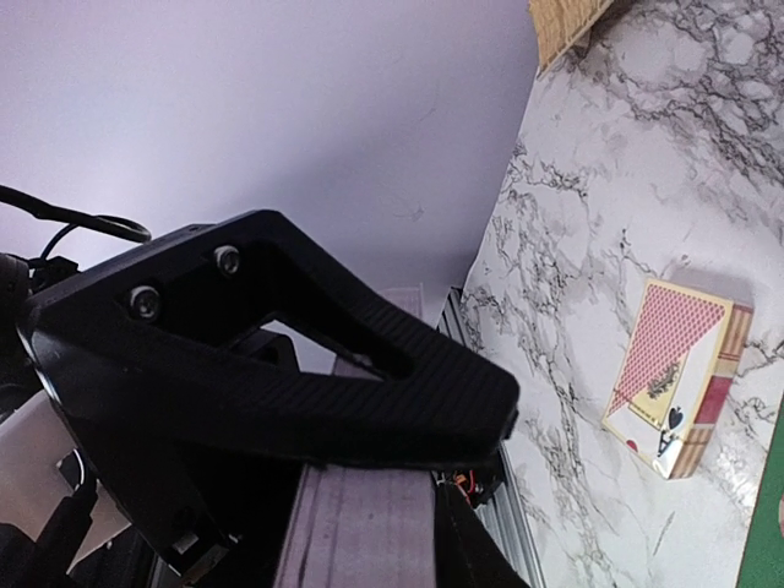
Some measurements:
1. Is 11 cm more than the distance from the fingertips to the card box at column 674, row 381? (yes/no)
No.
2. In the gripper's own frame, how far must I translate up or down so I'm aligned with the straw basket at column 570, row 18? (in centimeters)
up: 18.1
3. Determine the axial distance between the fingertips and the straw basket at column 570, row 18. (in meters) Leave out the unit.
0.331
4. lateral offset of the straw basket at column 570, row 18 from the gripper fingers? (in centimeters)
right: 17.7
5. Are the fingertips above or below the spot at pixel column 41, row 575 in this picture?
Above.
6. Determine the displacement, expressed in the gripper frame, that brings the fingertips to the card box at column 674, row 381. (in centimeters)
right: 14.2, down: 2.6 and forward: 7.1
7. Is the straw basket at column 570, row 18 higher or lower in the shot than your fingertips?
Higher.
